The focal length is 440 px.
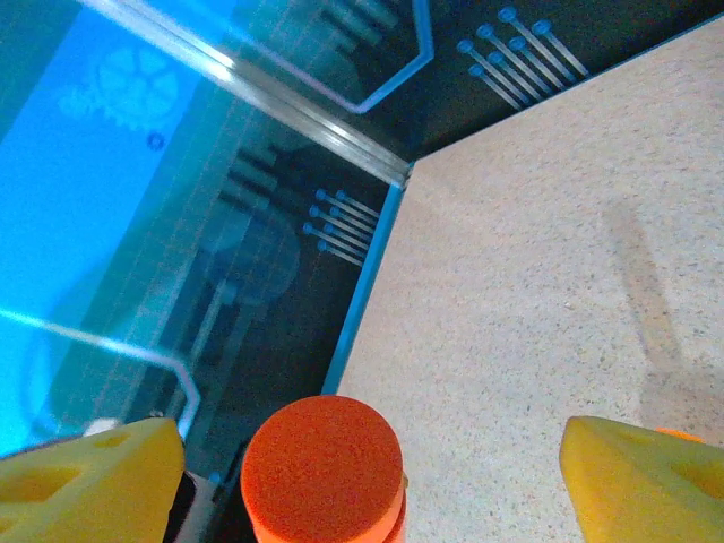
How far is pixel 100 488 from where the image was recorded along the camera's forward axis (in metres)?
0.066

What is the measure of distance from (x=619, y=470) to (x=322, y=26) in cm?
70.1

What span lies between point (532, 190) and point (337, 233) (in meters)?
0.423

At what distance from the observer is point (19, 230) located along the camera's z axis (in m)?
0.631

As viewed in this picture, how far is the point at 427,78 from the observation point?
0.670 m

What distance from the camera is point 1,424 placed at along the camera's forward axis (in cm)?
60.3

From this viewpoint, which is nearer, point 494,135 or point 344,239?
point 494,135

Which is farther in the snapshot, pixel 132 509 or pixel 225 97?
pixel 225 97

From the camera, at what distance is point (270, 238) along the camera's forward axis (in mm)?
813

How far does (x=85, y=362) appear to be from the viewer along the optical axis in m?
0.658

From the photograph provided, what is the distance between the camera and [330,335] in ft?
2.819

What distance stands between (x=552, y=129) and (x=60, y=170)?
707 millimetres

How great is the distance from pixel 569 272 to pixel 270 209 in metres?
0.541

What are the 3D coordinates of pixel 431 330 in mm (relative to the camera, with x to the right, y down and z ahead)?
(93, 75, 610)

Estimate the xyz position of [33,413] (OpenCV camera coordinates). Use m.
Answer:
(-0.469, 0.195, 0.622)

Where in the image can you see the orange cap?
(322, 464)

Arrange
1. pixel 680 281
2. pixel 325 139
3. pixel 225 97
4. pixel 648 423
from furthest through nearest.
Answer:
pixel 325 139, pixel 225 97, pixel 680 281, pixel 648 423

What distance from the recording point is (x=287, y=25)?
0.663m
